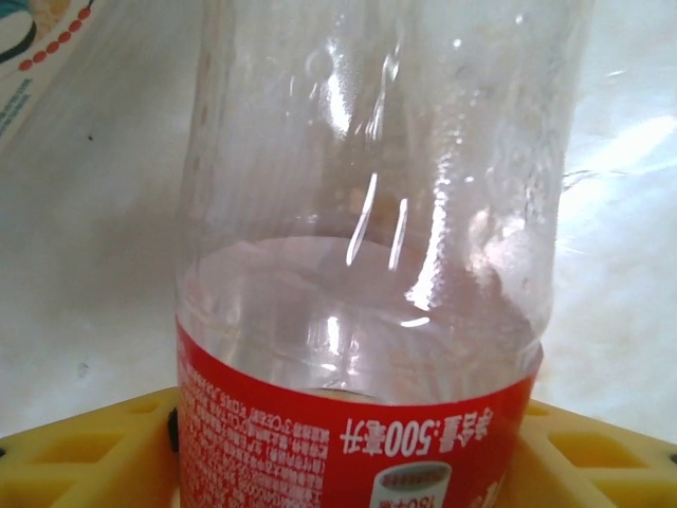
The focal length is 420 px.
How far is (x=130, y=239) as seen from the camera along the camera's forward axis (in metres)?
0.117

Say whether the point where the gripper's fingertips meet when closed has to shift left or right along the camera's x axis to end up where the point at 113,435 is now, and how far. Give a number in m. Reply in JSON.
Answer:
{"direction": "left", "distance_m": 0.038}

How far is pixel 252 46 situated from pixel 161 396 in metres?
0.082

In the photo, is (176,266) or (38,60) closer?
(38,60)

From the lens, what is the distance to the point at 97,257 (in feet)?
0.390

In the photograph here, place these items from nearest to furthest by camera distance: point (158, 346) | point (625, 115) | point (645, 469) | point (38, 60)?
point (645, 469) → point (38, 60) → point (625, 115) → point (158, 346)

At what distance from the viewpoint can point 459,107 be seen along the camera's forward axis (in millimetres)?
102

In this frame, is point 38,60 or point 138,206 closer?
point 38,60

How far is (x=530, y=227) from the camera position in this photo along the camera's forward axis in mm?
111

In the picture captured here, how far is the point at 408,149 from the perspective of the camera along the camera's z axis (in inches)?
4.11

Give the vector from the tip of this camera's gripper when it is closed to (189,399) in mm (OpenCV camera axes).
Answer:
(-23, -12, -30)

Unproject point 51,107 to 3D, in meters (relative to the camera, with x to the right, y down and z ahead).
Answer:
(-0.072, -0.039, 0.106)

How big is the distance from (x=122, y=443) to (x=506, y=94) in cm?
10.9

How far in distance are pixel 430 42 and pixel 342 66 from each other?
21mm

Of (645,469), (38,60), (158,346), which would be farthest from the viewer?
(158,346)

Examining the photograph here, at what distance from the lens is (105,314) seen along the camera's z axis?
0.124m

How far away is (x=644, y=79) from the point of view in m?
0.099

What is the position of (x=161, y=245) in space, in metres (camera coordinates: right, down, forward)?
(-0.048, -0.004, 0.117)

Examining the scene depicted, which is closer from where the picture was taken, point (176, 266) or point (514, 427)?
point (514, 427)

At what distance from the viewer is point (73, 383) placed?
13.3 cm

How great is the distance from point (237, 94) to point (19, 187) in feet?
0.218

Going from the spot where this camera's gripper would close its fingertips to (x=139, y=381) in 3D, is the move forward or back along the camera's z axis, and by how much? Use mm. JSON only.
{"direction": "forward", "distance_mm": 38}

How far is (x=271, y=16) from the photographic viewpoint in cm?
9.8

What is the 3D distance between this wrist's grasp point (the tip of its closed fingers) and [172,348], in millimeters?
60

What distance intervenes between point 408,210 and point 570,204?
4.3cm

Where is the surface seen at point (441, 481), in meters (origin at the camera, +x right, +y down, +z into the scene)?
(0.015, 0.030, 0.055)
